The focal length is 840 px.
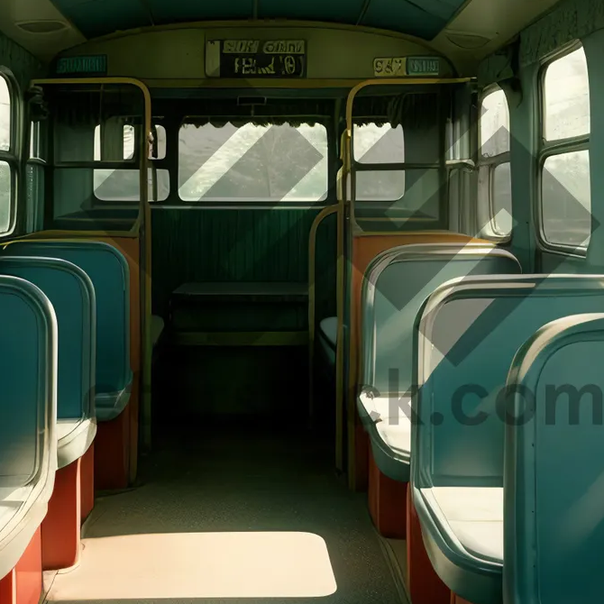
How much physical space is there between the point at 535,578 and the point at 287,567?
1.70m

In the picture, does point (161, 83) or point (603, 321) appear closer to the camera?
point (603, 321)

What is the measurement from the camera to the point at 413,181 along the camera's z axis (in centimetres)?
561

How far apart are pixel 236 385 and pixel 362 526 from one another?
2.09 meters

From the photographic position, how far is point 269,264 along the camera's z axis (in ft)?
19.0

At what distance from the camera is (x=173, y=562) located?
129 inches

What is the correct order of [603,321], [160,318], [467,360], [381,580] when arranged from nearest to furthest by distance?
[603,321], [467,360], [381,580], [160,318]

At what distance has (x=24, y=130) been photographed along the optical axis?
509 cm

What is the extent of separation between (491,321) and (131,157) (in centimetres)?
355

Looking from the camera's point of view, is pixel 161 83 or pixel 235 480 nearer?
pixel 235 480

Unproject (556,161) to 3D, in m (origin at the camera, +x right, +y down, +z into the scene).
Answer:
(1.28, -0.71, 4.13)

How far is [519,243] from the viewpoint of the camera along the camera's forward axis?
4.61 metres

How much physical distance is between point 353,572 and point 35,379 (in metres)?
1.37

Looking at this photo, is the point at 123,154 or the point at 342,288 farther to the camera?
the point at 123,154

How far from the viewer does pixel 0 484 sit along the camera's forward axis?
2.51m

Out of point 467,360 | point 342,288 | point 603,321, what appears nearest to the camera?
point 603,321

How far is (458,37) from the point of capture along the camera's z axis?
4.97m

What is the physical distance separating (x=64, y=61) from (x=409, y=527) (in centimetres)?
396

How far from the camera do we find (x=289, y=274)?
5.80 m

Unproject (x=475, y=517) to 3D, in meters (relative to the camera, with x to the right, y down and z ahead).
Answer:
(0.45, 0.55, 2.22)

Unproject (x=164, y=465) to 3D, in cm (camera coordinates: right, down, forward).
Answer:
(-71, 85, 450)

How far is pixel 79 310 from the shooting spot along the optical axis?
3350mm

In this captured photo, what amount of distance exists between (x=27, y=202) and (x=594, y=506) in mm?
4324
